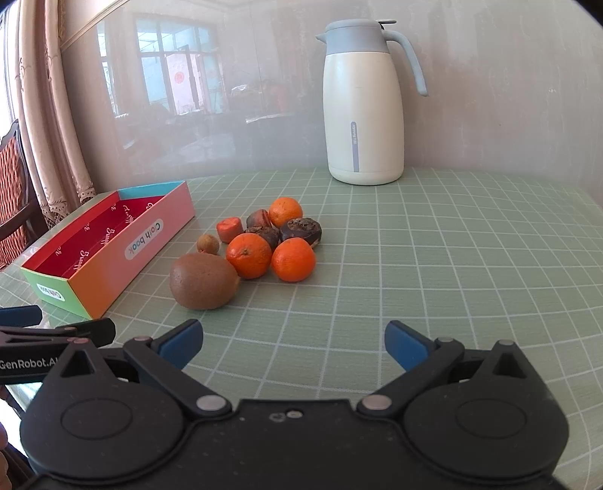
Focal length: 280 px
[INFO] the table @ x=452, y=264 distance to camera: 24.6 cm.
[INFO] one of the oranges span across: 4.0 cm.
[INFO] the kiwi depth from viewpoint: 22.1 cm.
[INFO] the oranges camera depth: 24.3 cm.
